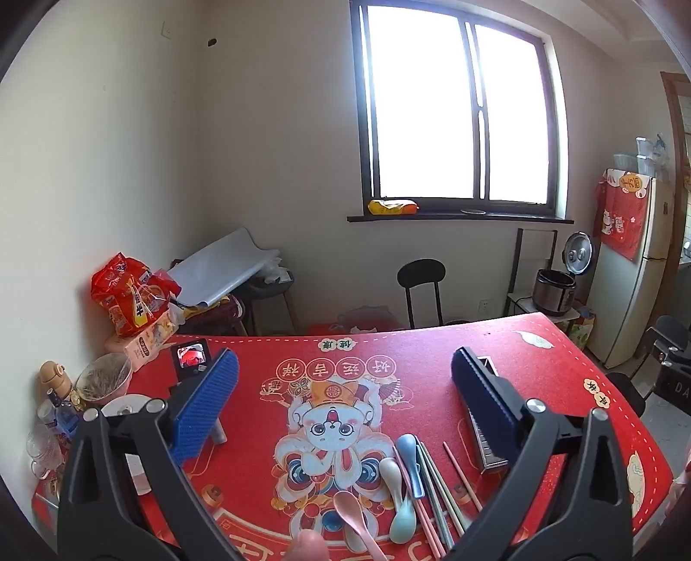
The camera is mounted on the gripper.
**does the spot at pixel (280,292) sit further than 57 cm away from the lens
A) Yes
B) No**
A) Yes

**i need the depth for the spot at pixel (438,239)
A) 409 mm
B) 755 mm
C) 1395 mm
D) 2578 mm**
C) 1395 mm

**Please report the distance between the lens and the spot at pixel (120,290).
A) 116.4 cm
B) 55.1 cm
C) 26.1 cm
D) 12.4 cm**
B) 55.1 cm

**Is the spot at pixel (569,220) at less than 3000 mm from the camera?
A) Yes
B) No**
A) Yes

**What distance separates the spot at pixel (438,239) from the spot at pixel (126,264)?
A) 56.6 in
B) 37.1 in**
A) 56.6 in

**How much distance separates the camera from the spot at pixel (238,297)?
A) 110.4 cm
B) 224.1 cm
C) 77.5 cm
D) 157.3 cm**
A) 110.4 cm

